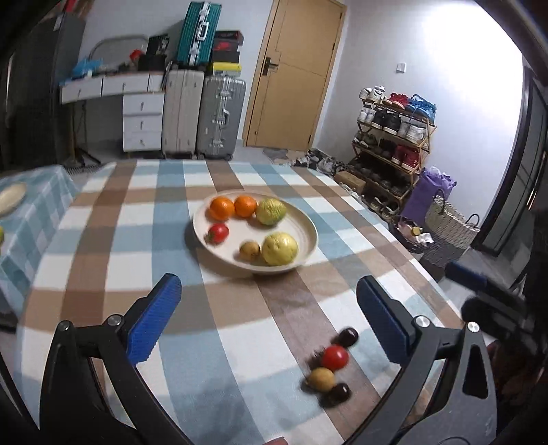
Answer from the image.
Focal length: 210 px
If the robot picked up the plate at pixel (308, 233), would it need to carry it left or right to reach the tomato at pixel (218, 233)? left
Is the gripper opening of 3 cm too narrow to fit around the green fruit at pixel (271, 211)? yes
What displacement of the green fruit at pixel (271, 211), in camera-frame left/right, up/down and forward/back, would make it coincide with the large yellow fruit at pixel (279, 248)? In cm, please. right 1.0 cm; down 5.5 cm; back 9.2 cm
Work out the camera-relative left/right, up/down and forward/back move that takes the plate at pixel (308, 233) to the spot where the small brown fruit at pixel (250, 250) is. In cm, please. left 10.6 cm; down 1.9 cm; back 8.5 cm
